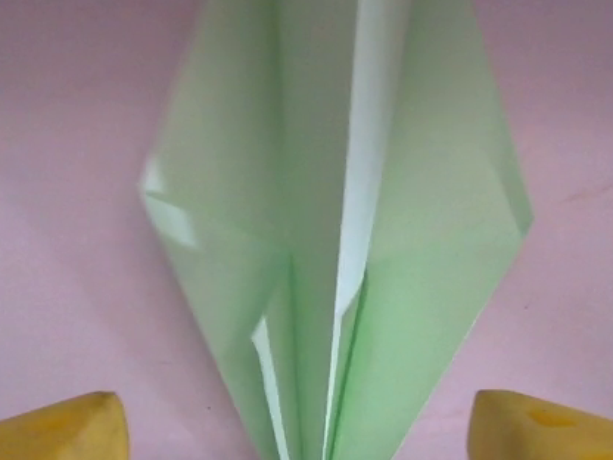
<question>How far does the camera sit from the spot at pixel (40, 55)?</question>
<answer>~0.171 m</answer>
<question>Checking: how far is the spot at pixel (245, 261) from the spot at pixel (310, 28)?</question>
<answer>~0.075 m</answer>
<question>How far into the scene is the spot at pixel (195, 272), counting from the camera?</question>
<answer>~0.183 m</answer>
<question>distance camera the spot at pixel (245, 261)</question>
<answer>~0.185 m</answer>
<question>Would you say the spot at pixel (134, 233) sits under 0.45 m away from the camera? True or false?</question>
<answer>true</answer>
